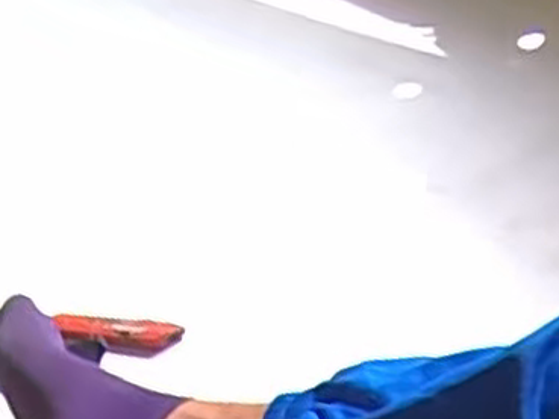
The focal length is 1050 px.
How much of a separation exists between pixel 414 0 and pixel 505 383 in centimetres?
100.8

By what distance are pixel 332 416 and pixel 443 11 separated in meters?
0.89

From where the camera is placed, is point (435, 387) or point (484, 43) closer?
point (435, 387)

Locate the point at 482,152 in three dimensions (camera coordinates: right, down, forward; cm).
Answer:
(24.8, -7.0, 126.7)

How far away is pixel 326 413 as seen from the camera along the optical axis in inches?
25.58

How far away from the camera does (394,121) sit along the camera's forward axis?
1.27 meters

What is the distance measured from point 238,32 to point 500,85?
338 mm

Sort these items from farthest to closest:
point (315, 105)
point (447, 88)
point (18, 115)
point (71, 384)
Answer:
point (18, 115), point (315, 105), point (447, 88), point (71, 384)

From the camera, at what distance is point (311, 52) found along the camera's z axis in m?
1.32

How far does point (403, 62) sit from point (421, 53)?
2.7cm

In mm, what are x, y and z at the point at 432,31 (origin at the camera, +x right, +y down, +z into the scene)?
(198, -232, 1345)

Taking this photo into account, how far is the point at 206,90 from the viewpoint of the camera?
1.47 metres

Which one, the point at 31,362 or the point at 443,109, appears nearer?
the point at 31,362

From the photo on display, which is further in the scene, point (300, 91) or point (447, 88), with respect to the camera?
point (300, 91)

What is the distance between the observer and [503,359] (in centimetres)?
59.7

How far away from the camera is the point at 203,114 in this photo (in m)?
1.51

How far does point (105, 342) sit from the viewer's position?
0.91 meters

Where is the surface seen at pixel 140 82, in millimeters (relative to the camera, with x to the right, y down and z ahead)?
(-196, -179, 1479)

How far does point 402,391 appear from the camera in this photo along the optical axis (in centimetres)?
64.0

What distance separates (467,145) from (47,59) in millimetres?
578

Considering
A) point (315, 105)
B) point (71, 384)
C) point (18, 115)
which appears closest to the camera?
point (71, 384)

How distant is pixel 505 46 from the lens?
51.80 inches

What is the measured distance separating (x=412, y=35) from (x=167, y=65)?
1.120 ft
